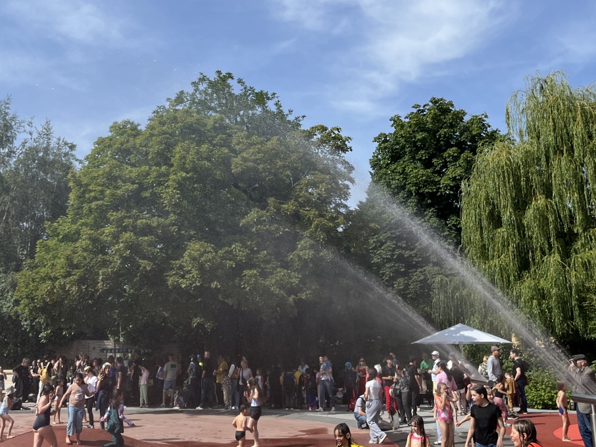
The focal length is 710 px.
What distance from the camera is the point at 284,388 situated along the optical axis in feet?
88.5

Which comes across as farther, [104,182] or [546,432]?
[104,182]

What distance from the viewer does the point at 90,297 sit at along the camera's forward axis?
25.3 meters

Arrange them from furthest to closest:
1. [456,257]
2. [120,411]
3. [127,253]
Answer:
[456,257] → [127,253] → [120,411]

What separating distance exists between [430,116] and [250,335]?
16183 millimetres

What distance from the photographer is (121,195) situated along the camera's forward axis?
26.5 m

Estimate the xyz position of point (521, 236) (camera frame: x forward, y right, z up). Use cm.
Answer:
(2673, 809, -42)

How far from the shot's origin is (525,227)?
26.7 m

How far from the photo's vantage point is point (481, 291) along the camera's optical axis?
2747 cm

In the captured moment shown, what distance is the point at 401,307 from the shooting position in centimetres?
3420

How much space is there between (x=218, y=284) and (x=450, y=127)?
1973 cm

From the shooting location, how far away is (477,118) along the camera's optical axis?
39.0 m

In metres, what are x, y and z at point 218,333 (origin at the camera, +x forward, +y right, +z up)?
(29.83, -3.37, -4.59)

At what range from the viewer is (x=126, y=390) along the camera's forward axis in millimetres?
28571

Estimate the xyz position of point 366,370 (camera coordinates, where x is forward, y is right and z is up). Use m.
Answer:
(23.54, 2.18, -4.71)

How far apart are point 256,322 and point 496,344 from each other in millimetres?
9728

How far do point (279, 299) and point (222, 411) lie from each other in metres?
4.57

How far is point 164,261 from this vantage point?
24783 mm

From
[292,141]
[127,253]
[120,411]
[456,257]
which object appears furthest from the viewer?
[456,257]

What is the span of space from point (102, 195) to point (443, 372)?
15989 mm

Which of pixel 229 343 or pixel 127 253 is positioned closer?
pixel 127 253

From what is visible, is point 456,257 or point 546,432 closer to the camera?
point 546,432

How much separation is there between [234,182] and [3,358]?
64.3ft
